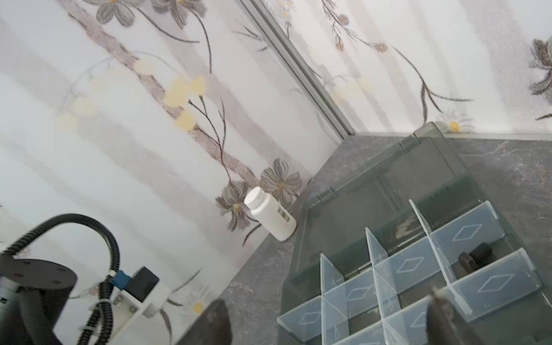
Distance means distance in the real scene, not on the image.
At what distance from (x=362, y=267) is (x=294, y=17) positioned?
1.553 ft

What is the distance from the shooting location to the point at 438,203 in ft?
1.308

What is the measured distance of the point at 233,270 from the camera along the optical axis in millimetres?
758

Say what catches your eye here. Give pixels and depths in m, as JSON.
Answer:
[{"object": "white bottle", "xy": [270, 214], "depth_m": 0.636}]

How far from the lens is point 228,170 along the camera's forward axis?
732 mm

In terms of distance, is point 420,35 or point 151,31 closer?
point 420,35

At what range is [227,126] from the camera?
0.720 metres

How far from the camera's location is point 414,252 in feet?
1.173

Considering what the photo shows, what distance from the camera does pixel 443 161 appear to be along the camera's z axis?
1.545ft

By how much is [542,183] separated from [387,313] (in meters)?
0.231

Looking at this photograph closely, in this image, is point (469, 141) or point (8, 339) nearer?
point (8, 339)

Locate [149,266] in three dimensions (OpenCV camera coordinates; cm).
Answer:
(-23.6, 16.3, 69.5)

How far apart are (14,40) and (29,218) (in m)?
0.270

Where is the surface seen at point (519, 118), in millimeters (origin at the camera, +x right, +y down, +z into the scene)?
(356, -73, 422)

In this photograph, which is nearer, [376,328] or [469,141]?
[376,328]

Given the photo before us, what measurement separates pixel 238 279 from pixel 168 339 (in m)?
0.176

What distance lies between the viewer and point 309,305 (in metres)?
0.418

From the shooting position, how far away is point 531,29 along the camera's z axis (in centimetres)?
33.1
